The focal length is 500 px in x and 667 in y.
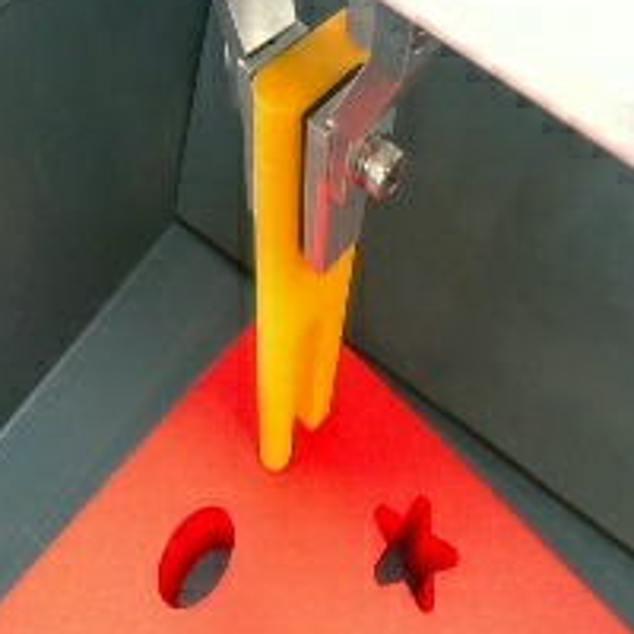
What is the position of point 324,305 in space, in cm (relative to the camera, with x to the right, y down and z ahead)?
(0.2, -0.3, 16.9)

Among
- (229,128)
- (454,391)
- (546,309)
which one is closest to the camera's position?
(546,309)

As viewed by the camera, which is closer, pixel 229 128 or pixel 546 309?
pixel 546 309

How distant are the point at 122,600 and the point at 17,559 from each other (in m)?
0.09

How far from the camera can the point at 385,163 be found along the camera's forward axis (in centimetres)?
11.1

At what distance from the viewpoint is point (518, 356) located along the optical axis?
284 millimetres

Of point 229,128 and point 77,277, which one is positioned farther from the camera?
point 229,128

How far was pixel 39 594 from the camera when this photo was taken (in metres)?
0.20

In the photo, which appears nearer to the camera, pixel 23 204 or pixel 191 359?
pixel 23 204

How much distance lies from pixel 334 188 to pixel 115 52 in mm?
227

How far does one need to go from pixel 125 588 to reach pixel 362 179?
16.7 cm

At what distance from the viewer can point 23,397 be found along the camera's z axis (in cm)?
28.4

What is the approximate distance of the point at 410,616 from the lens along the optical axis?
0.21m

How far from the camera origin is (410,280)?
301 millimetres

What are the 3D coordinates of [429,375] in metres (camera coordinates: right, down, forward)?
(0.067, 0.026, 0.302)

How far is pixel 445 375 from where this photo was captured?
0.30 meters

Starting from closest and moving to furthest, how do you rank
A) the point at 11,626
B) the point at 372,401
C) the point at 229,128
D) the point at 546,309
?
the point at 11,626 < the point at 372,401 < the point at 546,309 < the point at 229,128

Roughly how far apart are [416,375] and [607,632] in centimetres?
13.0

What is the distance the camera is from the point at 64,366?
0.30 m

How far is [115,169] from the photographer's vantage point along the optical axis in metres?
0.30

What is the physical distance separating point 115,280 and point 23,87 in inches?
4.32

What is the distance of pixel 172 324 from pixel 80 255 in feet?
0.21

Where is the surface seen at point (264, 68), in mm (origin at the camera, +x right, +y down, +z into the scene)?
(-12, -44, 116)
